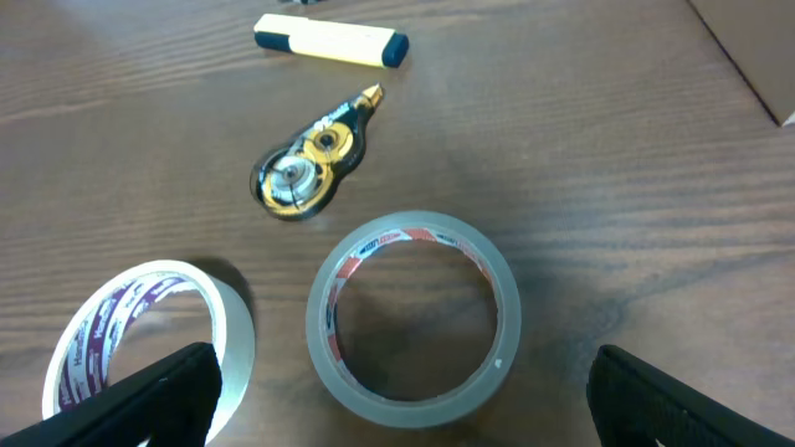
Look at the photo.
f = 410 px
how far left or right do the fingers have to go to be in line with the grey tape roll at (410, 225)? 0.5 centimetres right
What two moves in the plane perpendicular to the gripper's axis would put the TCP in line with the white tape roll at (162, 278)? 12.1 centimetres left and 4.3 centimetres down
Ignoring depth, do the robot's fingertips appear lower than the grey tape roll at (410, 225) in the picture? yes
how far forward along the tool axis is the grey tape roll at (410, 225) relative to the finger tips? roughly 10.3 centimetres
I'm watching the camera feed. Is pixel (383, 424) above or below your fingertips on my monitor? below
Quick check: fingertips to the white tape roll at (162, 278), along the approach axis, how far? roughly 10.0 centimetres
